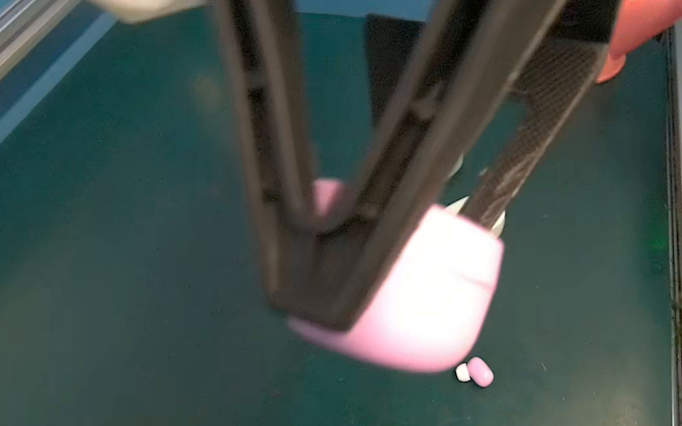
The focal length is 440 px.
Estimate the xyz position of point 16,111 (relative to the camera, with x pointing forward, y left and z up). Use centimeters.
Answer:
(59.1, 35.0, 9.9)

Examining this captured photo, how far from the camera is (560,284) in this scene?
335mm

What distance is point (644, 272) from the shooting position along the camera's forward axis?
32.5 cm

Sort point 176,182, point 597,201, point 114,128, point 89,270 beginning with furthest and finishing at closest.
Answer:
1. point 114,128
2. point 176,182
3. point 89,270
4. point 597,201

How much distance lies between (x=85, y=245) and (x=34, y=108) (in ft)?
0.752

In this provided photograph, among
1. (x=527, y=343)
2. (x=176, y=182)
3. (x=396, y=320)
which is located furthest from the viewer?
(x=176, y=182)

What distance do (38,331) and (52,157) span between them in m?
0.204

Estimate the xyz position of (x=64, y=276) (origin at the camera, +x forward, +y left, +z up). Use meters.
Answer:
(0.445, 0.239, -0.057)

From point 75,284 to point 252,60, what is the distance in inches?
16.83

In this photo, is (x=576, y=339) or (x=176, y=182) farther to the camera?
(x=176, y=182)

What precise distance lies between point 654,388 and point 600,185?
0.181 metres

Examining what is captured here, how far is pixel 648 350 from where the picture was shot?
0.950 ft

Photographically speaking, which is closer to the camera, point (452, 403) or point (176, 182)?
point (452, 403)

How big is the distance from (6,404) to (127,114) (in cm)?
30.7

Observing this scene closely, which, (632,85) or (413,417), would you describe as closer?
(413,417)

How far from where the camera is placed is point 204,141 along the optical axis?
0.519 meters

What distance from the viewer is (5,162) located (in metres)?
0.559

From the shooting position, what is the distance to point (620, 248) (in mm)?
343

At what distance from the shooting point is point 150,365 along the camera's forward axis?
0.372 m

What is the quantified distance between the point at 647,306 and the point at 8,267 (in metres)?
0.560

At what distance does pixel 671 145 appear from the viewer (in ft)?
1.297

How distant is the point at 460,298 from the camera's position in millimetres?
73

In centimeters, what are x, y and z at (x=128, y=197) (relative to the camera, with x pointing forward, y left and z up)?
(48.9, 20.1, 0.9)
